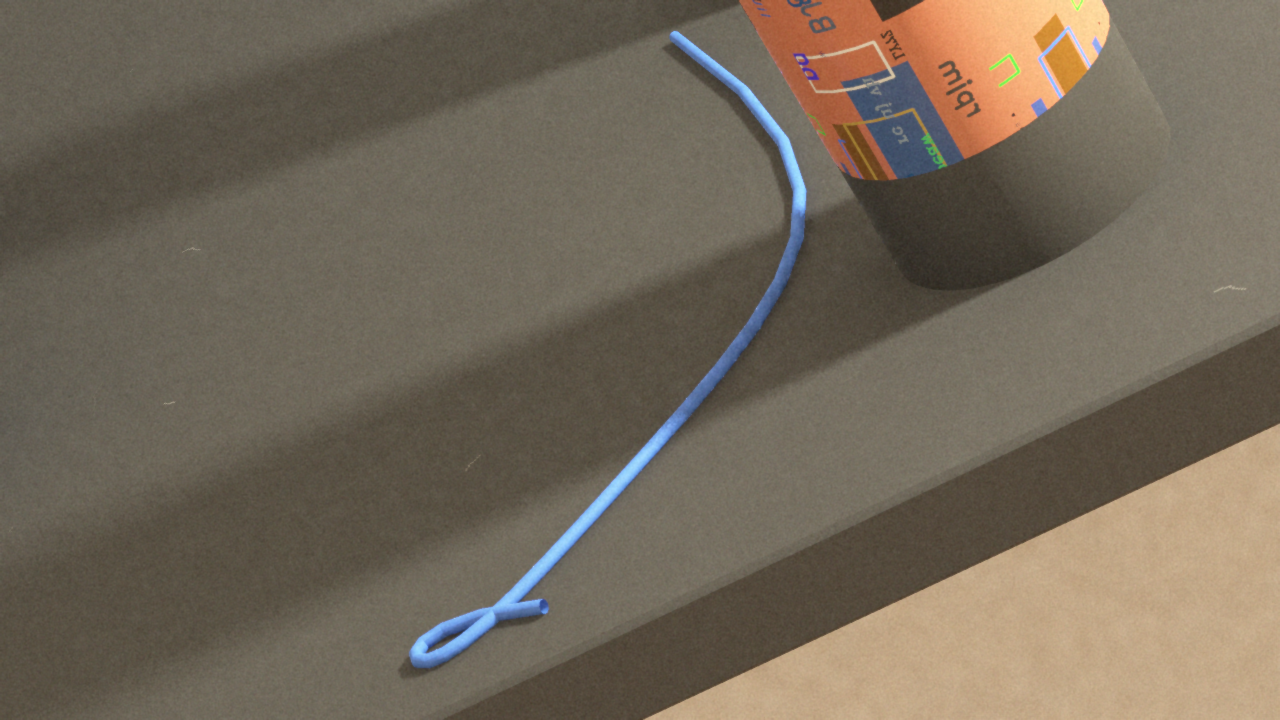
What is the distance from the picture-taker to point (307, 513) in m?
1.20

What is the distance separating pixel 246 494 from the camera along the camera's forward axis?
48.70 inches

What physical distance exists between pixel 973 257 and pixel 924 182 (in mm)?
27

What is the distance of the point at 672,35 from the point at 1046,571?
2.367 ft

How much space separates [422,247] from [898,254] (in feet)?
0.84

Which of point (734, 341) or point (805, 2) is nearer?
point (805, 2)

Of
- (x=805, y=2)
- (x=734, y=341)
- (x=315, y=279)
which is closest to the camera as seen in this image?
(x=805, y=2)

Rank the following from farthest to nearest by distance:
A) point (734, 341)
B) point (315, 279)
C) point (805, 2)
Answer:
1. point (315, 279)
2. point (734, 341)
3. point (805, 2)

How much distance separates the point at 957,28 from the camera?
3.461ft

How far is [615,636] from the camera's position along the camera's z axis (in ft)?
3.44

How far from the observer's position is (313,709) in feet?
3.61

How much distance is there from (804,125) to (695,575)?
23.8 cm

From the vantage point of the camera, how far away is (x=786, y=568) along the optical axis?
1039 millimetres

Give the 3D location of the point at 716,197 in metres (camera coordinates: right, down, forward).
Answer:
(0.024, -0.051, 1.234)

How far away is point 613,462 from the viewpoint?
1.13 m

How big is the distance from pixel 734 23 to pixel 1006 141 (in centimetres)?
28.3

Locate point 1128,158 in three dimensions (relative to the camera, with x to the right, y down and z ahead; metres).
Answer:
(0.136, -0.056, 1.089)

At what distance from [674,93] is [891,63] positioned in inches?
10.41

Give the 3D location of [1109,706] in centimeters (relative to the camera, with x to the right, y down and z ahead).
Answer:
(24.6, 18.2, 204.7)

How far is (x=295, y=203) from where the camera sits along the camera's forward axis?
1.41 meters

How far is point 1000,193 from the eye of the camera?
1.08m

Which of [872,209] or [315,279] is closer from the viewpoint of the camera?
[872,209]

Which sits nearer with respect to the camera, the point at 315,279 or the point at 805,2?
the point at 805,2
